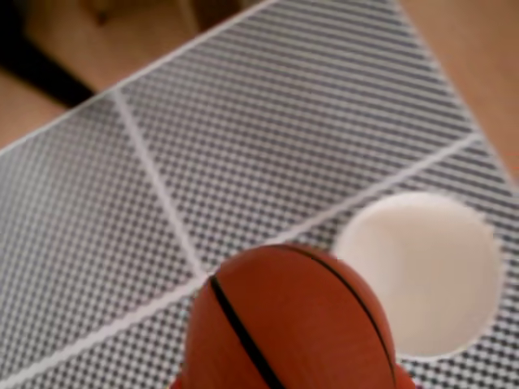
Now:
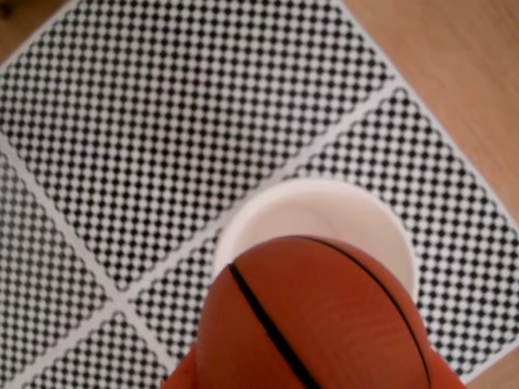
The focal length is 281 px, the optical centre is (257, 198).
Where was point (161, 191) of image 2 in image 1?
[257, 192]
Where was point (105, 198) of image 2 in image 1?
[210, 191]
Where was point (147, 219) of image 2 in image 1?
[240, 213]
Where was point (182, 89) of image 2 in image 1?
[291, 112]
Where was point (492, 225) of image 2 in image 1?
out of view
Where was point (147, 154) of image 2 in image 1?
[252, 159]
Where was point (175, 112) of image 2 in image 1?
[282, 128]
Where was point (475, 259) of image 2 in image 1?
out of view
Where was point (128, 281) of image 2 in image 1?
[213, 264]
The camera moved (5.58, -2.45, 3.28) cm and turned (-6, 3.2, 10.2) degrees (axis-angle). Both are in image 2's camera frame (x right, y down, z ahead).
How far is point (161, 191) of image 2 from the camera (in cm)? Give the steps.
Same point in image 1: (257, 192)
Lens distortion: small
With the camera's turn undone = (257, 192) rotated by (6, -3.2, -10.2) degrees = (238, 164)
Shift in x = 238 - 161 = 77 px
Pixels from centre = 238 - 257 = -19 px
Depth = (focal length · move right - pixels from centre · move ahead) / shift = (281 · 5.58 - (-19) · 3.28) / 77 = (1567.98 - (-62.32)) / 77 = 1630.3 / 77 = 21.2 cm
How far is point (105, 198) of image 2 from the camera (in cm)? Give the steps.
Same point in image 1: (210, 191)
Lens distortion: small
With the camera's turn undone = (210, 191) rotated by (6, -3.2, -10.2) degrees = (190, 171)
Shift in x = 190 - 105 = 85 px
Pixels from centre = 190 - 257 = -67 px
Depth = (focal length · move right - pixels from centre · move ahead) / shift = (281 · 5.58 - (-67) · 3.28) / 85 = (1567.98 - (-219.76)) / 85 = 1787.74 / 85 = 21.0 cm
